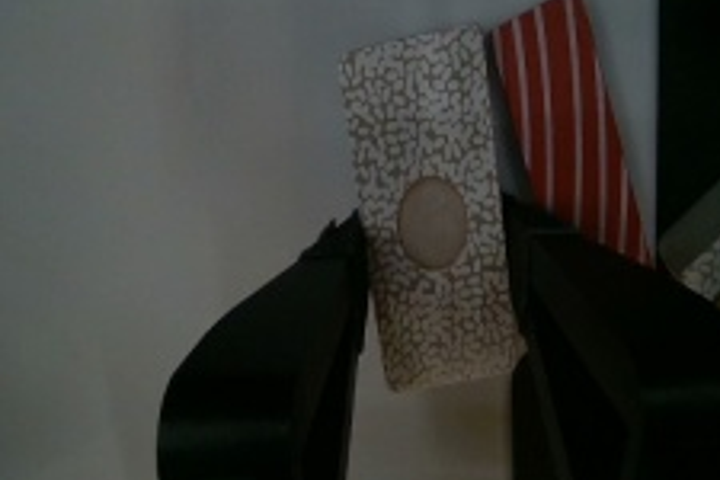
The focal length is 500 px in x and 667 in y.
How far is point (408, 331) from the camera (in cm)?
13.2
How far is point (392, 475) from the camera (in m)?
0.17
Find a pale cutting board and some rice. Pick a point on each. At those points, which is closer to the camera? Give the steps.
Pale cutting board: pixel (193, 113), depth ≈ 16.3 cm
Rice: pixel (427, 241), depth ≈ 12.9 cm
Comparison: 12.9 < 16.3
Answer: rice
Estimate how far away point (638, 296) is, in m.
0.09
